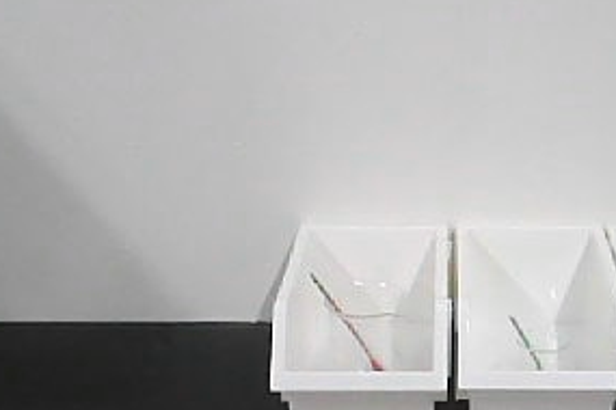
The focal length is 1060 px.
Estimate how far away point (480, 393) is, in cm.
93.2
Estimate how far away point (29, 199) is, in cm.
109.9
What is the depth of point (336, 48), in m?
1.033
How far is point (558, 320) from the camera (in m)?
1.135
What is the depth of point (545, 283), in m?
1.121
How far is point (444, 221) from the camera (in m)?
1.105
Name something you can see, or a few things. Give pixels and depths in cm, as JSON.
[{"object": "red-tipped glass rod", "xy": [372, 359], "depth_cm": 106.7}, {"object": "small glass beaker in bin", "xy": [370, 301], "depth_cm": 111.8}]
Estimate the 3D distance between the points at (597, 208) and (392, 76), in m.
0.250
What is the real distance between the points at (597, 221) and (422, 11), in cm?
27.7
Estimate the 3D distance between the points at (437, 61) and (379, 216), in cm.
17.2
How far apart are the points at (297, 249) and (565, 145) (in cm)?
29.4
